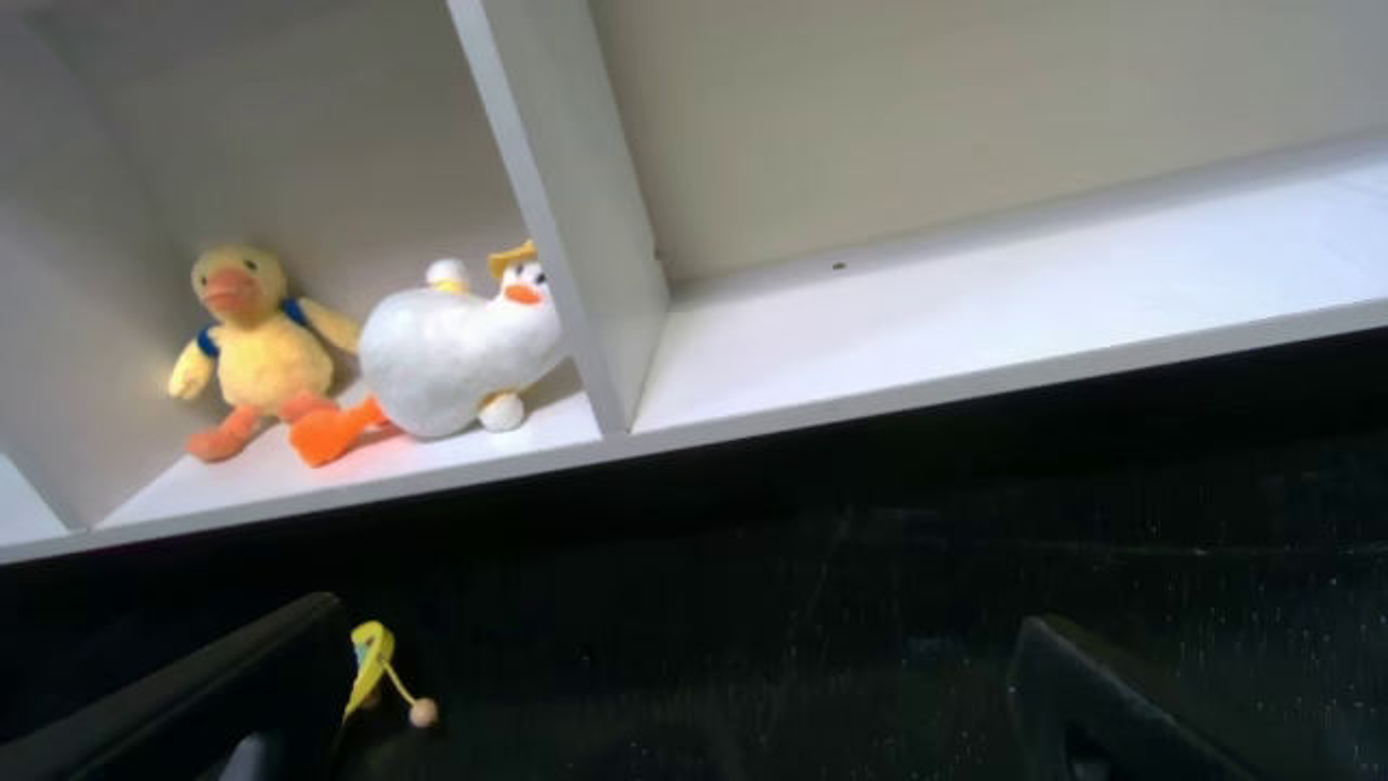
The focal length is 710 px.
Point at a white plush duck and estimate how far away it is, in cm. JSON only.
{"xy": [445, 356], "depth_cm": 34.1}
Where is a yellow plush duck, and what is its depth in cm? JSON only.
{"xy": [241, 346], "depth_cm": 43.0}
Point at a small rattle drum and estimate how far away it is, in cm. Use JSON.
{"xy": [374, 664], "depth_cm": 33.2}
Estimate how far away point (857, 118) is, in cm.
43.0
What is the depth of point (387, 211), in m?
0.450
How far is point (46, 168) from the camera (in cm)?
39.5
